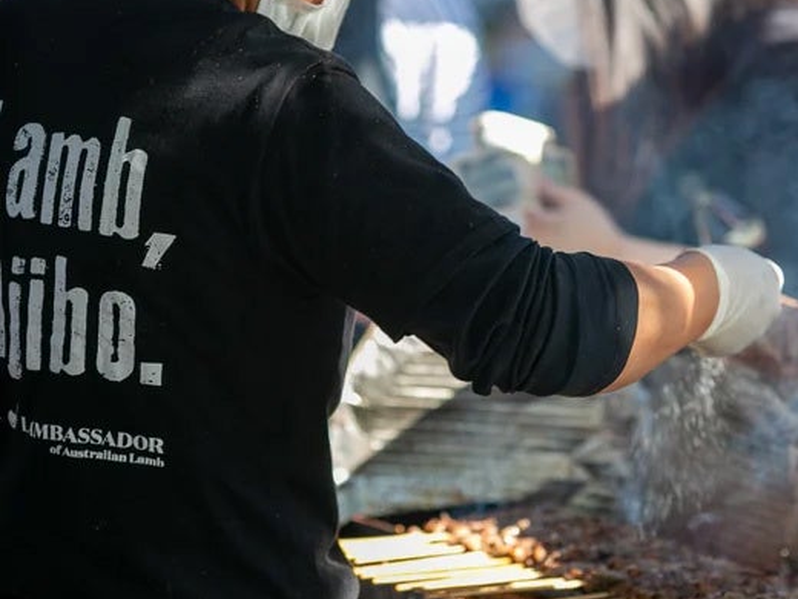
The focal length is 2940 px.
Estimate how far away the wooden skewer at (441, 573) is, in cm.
584.8
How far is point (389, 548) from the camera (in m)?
6.355
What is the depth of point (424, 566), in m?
6.023
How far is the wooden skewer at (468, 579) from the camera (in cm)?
576.8
